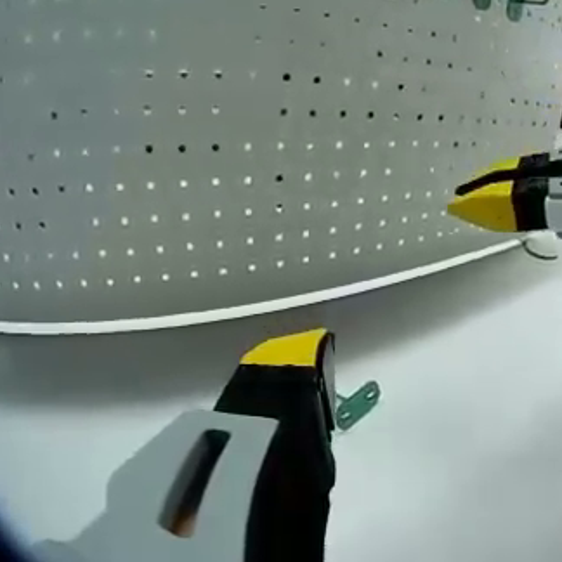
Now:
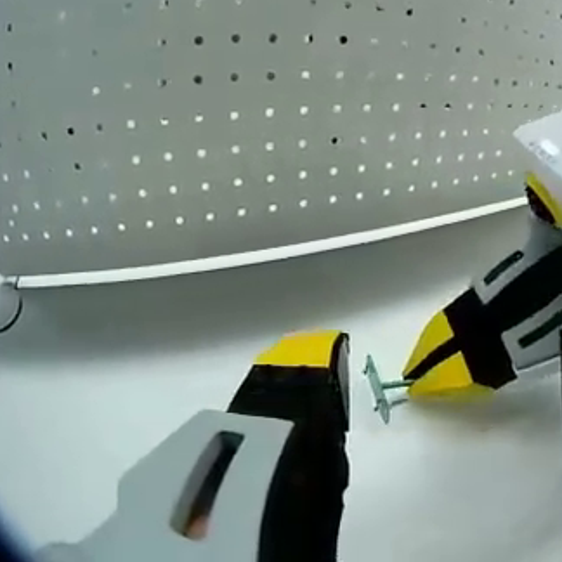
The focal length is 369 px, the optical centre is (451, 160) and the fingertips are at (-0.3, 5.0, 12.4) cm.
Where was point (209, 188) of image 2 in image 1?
[162, 250]
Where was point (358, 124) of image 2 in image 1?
[308, 192]
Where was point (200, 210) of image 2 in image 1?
[158, 270]
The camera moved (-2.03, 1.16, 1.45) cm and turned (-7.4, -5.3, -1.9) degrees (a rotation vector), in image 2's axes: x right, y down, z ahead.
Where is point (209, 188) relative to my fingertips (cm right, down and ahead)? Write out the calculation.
Match in image 1: (162, 250)
Lens distortion: too large to triangulate
Depth by eye ≈ 22.4 cm
Right of the camera ≈ -17.4 cm
Down from the camera ≈ 2.0 cm
From the fingertips = (right, down, depth) - fingertips = (-17.4, 2.0, 22.4) - (-0.3, 5.0, 12.4) = (-17.1, -3.0, 10.0) cm
Would closing now pinch that exact spot? no
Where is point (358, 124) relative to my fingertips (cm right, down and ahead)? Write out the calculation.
Match in image 1: (308, 192)
Lens distortion: too large to triangulate
Depth by eye ≈ 27.8 cm
Right of the camera ≈ -7.2 cm
Down from the camera ≈ -2.8 cm
From the fingertips = (right, down, depth) - fingertips = (-7.2, -2.8, 27.8) - (-0.3, 5.0, 12.4) = (-6.9, -7.8, 15.4) cm
Would closing now pinch that exact spot? no
